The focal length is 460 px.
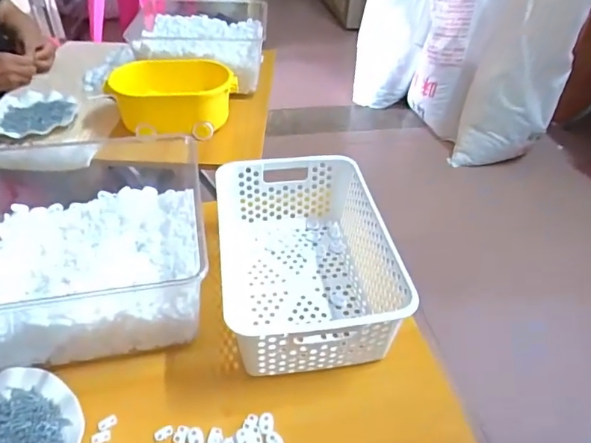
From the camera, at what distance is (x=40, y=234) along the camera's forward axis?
0.649 m

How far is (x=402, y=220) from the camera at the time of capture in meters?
2.105

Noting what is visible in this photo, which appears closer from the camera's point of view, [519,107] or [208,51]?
[208,51]

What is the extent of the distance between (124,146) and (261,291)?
1.458ft

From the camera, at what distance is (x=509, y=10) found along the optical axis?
1.544m

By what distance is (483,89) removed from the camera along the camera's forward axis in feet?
5.637

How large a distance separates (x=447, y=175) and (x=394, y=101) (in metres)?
0.399

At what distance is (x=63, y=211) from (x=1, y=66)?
59.5 cm

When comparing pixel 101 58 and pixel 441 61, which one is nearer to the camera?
pixel 101 58

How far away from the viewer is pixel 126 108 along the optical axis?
895 millimetres

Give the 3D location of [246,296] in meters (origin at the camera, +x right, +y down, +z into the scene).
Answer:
(-0.067, 0.104, 0.634)

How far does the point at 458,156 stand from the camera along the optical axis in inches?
69.57

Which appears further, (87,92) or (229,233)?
(87,92)

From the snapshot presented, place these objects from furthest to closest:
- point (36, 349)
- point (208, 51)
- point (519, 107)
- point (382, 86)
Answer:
point (382, 86) → point (519, 107) → point (208, 51) → point (36, 349)

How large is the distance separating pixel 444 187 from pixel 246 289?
60.14 inches

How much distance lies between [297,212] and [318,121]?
1.382 meters

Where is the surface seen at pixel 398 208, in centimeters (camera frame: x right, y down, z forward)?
(46.2, -5.6, 207.0)

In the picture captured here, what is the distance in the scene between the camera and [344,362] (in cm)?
53.4

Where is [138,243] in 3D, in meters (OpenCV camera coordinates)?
(-0.211, 0.030, 0.623)

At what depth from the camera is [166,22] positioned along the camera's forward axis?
3.891 feet

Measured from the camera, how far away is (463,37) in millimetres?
1704

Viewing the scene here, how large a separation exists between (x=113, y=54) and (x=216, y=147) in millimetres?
531

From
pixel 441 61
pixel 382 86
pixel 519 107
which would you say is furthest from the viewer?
pixel 382 86
